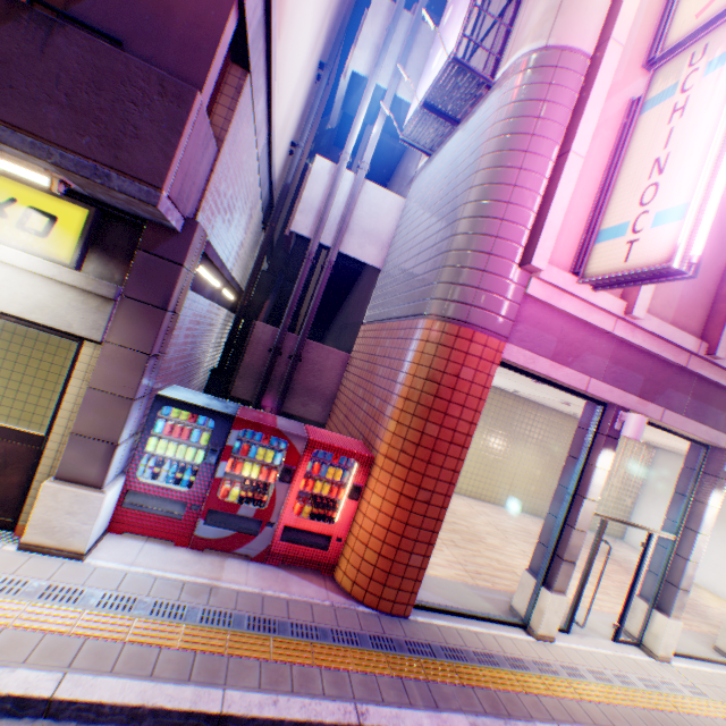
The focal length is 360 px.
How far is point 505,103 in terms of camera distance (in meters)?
5.91

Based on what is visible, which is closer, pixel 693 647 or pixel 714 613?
pixel 693 647

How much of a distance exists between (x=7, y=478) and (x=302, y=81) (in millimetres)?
9908

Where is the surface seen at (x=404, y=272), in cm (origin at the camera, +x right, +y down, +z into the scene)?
(90, -197, 791)

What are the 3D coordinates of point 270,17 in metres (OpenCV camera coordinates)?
(-1.15, -4.30, 4.52)

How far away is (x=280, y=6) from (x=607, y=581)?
14.7 m

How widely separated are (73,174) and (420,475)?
542cm

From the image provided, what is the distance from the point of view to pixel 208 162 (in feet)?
14.9

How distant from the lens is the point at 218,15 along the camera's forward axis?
369cm

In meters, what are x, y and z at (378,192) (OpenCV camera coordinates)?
(0.42, -4.70, 10.00)

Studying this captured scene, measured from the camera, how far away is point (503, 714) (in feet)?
14.4

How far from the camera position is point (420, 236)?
7.71 m

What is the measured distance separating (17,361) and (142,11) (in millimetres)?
6336

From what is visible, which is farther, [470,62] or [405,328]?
[470,62]

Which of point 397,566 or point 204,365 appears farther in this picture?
point 204,365

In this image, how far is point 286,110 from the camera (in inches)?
325

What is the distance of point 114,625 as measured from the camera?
148 inches

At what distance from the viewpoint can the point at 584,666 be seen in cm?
592

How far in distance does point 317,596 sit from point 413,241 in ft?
22.8

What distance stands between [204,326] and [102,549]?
4.43 m

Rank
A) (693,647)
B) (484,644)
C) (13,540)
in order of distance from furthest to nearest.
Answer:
(693,647), (484,644), (13,540)

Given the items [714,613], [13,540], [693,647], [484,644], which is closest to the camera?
[13,540]

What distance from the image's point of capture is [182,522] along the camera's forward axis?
17.3 ft
